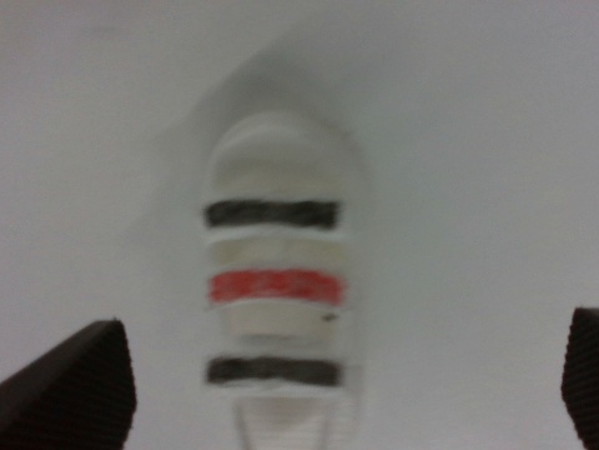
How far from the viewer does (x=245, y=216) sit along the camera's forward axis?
0.548 ft

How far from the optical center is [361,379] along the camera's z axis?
216 mm

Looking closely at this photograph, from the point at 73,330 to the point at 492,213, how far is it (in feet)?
0.554

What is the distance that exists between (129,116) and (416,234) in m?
0.110

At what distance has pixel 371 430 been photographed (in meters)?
0.222

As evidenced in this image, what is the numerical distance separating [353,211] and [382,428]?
0.290 feet

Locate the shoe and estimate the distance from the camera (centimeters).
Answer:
(275, 288), 16.4 centimeters

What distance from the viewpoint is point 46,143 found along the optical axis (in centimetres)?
21.3

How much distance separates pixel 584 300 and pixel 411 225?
0.066 metres

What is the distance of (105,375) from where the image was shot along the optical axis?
0.109 meters

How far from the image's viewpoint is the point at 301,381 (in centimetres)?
16.2

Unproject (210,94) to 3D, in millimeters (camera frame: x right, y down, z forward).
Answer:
(-31, -45, 196)

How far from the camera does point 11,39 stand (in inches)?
8.13

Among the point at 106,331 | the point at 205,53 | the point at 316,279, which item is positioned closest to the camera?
the point at 106,331

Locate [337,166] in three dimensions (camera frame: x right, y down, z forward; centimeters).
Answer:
(1.2, -1.9, 18.2)

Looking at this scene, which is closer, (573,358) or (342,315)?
(573,358)

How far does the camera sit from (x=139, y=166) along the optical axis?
210 mm

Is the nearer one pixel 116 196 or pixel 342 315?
pixel 342 315
